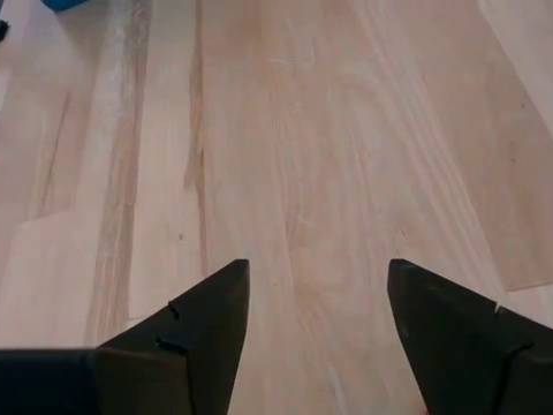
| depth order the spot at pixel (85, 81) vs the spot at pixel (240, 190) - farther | The spot at pixel (85, 81) |
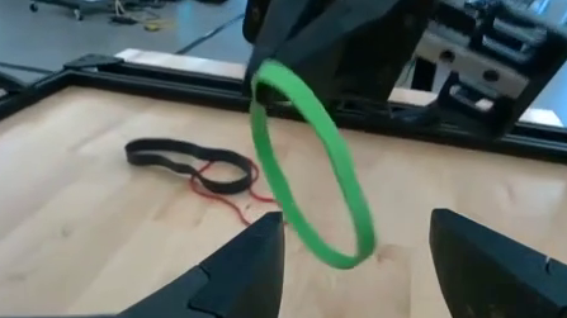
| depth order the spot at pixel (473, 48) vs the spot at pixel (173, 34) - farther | The spot at pixel (173, 34) |
